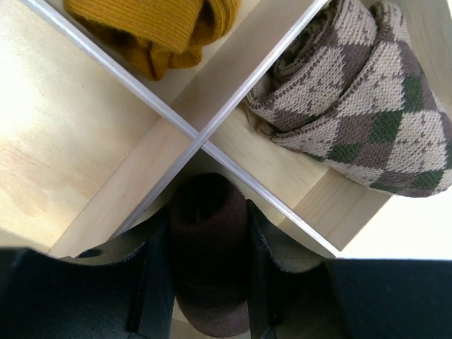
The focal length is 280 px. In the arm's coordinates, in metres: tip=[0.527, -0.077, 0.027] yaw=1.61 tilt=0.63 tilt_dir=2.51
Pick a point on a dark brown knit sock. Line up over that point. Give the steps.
Dark brown knit sock: at (207, 206)
Spot straight below the gripper: (207, 195)
Error right in the image ≈ -0.009 m
Error up in the image ≈ 0.008 m (as if seen from straight overhead; perspective puts the point's pixel below the landing spot)
Image right, in the arm's axes = (cos(yaw), sin(yaw)) = (cos(1.61), sin(1.61)) = (-0.039, 0.999)
Image up, in the arm's axes = (-sin(yaw), cos(yaw)) = (-0.999, -0.039)
Move = error right × image right + error up × image up = -0.009 × (-0.039, 0.999) + 0.008 × (-0.999, -0.039) = (-0.008, -0.009) m
Target = tip + move = (0.527, -0.077) + (-0.008, -0.009) = (0.519, -0.086) m
Distance to move = √((-0.008)² + (-0.009)²) = 0.012 m
Lined up to begin with (within 0.02 m)? 0.012 < 0.02, so yes
